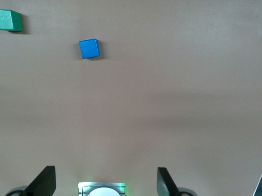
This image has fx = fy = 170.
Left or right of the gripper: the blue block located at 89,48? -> Left, judging by the image.
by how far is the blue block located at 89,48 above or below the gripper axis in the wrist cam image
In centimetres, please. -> Should be 19.1 centimeters up.
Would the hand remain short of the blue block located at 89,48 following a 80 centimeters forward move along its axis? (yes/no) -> No
